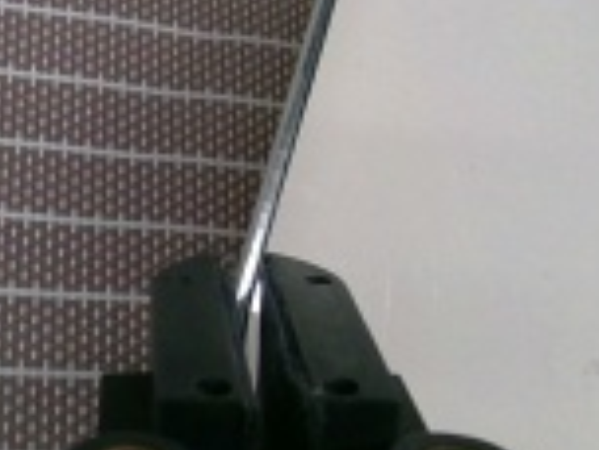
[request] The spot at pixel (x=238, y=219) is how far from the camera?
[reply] From the lens, the spot at pixel (x=238, y=219) is about 15.1 centimetres away.
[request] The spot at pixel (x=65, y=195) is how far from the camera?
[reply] From the lens, the spot at pixel (x=65, y=195) is about 13.8 centimetres away.
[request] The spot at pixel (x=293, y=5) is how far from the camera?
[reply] From the lens, the spot at pixel (x=293, y=5) is about 17.0 centimetres away.
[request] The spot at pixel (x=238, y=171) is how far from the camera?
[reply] From the lens, the spot at pixel (x=238, y=171) is about 15.3 centimetres away.
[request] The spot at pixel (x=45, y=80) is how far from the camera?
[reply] From the lens, the spot at pixel (x=45, y=80) is about 14.3 centimetres away.
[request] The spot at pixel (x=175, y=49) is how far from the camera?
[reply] From the lens, the spot at pixel (x=175, y=49) is about 15.6 centimetres away.
